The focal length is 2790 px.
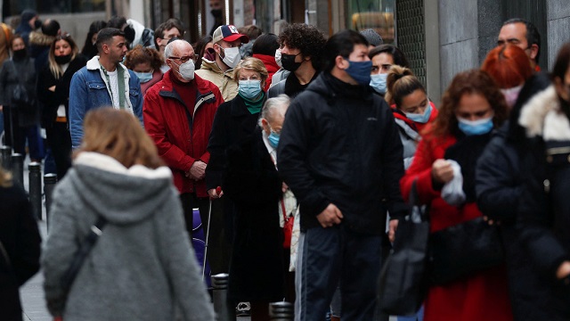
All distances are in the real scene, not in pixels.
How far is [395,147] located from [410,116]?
1333 mm

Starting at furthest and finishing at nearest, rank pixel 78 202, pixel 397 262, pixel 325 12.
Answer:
pixel 325 12, pixel 397 262, pixel 78 202

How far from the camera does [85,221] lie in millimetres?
10500

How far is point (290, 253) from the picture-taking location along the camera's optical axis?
16.8m

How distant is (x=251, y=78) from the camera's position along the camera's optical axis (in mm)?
19234

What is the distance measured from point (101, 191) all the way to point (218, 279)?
22.8 ft

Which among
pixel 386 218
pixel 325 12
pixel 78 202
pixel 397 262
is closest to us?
pixel 78 202

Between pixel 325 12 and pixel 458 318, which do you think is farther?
pixel 325 12

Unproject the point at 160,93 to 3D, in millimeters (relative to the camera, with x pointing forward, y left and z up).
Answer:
(20875, 929, 503)

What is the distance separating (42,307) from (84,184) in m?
9.71

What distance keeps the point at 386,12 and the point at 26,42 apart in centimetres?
1382

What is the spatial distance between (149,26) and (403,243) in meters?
59.0

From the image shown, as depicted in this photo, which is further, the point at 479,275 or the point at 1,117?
the point at 1,117

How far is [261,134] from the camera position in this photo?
1691 cm

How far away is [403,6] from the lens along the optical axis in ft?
105

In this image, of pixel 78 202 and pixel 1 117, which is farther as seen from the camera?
pixel 1 117

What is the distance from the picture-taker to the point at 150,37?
35.5m

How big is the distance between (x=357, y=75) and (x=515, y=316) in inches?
129

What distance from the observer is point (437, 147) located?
42.3 ft

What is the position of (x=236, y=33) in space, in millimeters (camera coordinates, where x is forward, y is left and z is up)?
(24687, 429, 1123)

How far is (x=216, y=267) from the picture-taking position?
20.4m

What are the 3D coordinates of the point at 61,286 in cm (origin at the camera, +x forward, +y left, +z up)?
(1066, 86, -48)

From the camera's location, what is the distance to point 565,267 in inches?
417
